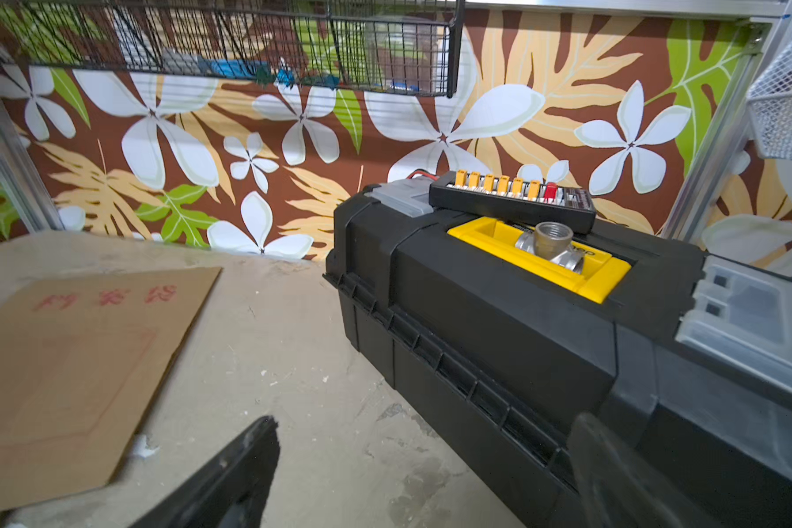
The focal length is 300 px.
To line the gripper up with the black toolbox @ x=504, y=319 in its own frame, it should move 4.9 cm to the right and 2.3 cm down.
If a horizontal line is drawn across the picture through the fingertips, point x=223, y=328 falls above it.
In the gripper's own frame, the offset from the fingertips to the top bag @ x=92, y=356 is 37.6 cm to the left, 15.2 cm down and 19.1 cm forward.
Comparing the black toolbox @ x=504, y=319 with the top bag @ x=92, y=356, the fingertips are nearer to the black toolbox.
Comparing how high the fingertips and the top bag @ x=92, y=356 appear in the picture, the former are lower.
